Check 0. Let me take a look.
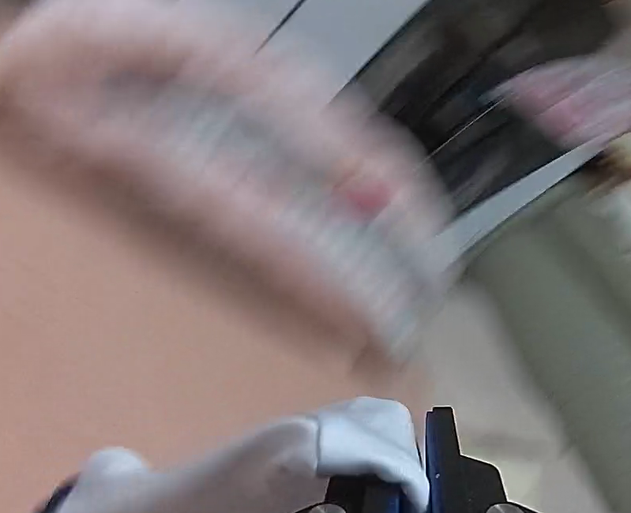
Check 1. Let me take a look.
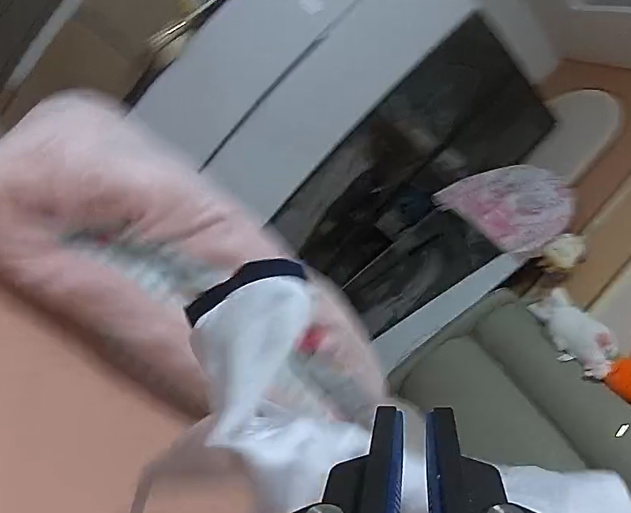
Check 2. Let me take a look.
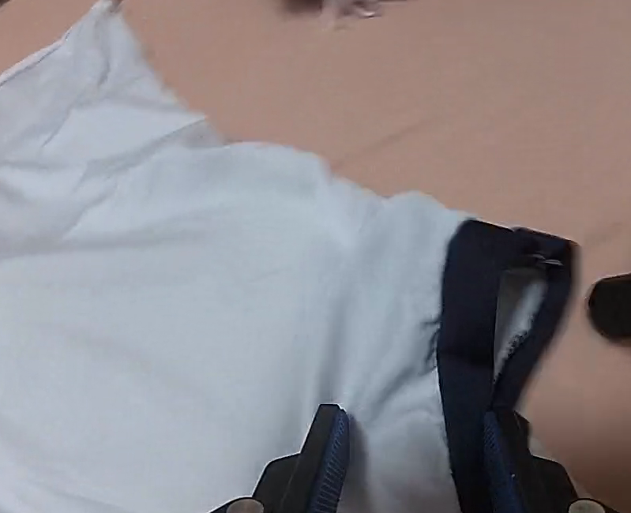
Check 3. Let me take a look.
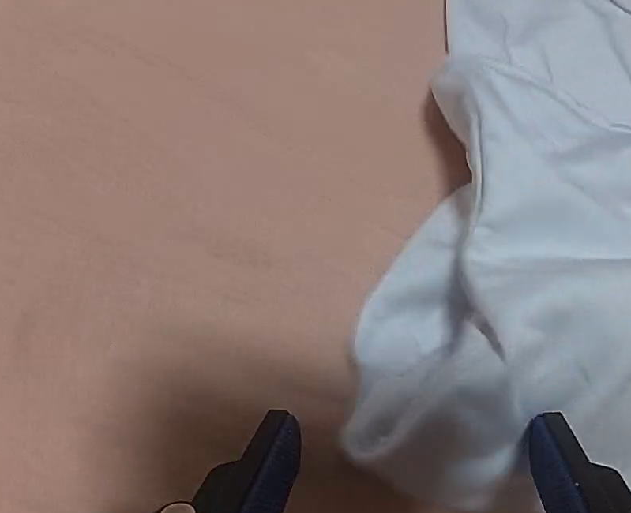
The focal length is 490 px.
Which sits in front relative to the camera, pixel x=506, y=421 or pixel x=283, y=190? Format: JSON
{"answer": "pixel x=506, y=421"}

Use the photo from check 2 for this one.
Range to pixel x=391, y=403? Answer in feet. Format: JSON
{"answer_ft": 0.4}

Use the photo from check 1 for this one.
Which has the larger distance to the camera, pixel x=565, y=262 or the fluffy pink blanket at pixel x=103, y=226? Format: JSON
{"answer": "pixel x=565, y=262"}

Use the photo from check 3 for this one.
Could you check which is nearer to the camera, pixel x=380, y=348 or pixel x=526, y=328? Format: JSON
{"answer": "pixel x=526, y=328"}

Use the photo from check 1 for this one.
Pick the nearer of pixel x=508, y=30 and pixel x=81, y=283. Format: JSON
{"answer": "pixel x=81, y=283"}

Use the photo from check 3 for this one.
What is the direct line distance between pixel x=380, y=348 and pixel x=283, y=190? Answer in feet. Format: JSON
{"answer_ft": 0.2}

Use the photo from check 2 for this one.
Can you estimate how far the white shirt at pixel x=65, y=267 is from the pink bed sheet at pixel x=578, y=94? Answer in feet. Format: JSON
{"answer_ft": 0.8}

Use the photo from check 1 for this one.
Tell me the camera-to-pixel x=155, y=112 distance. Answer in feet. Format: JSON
{"answer_ft": 6.0}

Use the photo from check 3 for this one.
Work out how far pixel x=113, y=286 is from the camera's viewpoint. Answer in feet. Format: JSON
{"answer_ft": 0.4}

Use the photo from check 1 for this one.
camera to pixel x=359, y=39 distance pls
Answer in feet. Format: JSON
{"answer_ft": 6.1}

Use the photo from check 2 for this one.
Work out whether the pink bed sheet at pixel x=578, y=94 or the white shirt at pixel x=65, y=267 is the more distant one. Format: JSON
{"answer": "pink bed sheet"}

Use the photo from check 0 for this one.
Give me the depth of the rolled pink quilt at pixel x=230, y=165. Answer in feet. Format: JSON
{"answer_ft": 2.4}

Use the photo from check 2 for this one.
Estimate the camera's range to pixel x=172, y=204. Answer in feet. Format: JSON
{"answer_ft": 0.6}

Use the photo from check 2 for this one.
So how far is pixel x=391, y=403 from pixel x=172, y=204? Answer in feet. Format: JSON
{"answer_ft": 0.4}

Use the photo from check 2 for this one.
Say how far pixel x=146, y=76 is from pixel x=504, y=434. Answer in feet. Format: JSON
{"answer_ft": 0.9}

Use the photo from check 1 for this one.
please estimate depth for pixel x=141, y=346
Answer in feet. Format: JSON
{"answer_ft": 2.5}

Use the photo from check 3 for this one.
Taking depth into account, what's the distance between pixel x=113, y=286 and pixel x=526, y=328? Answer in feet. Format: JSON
{"answer_ft": 0.4}

